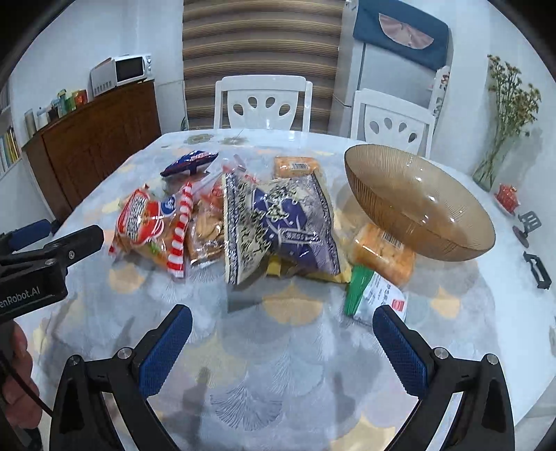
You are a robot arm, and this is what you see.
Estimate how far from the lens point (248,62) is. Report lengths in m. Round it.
1.23 m
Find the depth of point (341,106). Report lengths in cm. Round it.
107 cm
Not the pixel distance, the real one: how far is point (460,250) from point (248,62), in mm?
1864 mm
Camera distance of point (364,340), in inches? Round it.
8 in
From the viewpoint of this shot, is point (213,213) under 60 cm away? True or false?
true
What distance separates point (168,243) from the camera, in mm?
226 mm
